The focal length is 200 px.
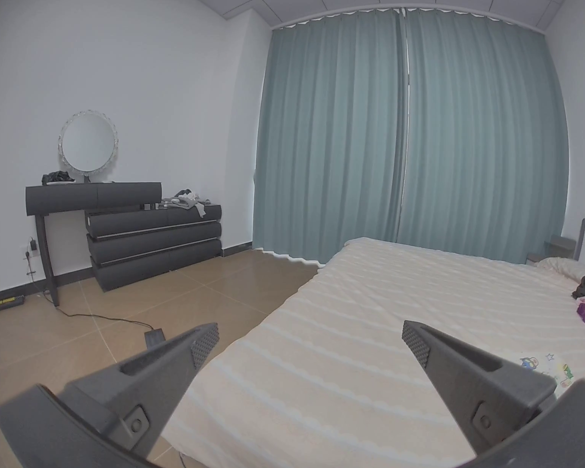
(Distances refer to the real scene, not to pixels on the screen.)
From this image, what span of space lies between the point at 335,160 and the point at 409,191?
2.445ft

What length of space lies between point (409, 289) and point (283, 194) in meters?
1.681

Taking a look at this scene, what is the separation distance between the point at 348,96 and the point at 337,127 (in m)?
0.342

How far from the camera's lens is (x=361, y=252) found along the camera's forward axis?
1.096 metres

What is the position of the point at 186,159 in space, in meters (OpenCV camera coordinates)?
(-1.085, -0.741, 1.798)

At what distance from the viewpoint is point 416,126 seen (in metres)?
1.362

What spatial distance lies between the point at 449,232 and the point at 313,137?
1557mm

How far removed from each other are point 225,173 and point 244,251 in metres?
0.933

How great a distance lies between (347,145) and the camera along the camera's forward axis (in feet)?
5.560

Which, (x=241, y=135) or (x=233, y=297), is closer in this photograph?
(x=233, y=297)

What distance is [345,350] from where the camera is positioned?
0.365 metres

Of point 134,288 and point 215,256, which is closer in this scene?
point 134,288

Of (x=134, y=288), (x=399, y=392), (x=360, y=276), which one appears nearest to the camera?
(x=399, y=392)

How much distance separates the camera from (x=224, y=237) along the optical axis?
6.717 feet

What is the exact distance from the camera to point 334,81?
5.340 ft

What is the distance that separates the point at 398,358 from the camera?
0.329 meters

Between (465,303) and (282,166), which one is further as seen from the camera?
(282,166)

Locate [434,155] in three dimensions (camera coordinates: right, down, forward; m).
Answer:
(1.185, -0.663, 1.339)

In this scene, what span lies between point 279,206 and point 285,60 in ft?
5.725

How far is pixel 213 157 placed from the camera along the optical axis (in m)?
1.897

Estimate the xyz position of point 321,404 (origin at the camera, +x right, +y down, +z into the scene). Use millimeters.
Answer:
(40, 265, 243)

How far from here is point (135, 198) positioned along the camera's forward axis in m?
1.230

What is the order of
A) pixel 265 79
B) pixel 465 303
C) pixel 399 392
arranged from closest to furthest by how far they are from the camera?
pixel 399 392
pixel 465 303
pixel 265 79
